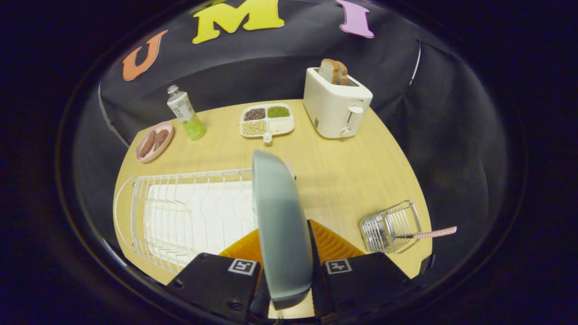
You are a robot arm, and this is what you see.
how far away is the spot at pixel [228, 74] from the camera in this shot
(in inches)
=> 15.3 in
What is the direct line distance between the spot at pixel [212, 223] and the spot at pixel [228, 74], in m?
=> 0.552 m
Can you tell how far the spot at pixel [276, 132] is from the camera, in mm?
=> 408 mm
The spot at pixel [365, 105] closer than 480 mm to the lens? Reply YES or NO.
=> YES
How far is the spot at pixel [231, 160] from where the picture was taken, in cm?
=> 36.4 cm
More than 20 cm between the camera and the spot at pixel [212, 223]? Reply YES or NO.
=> YES
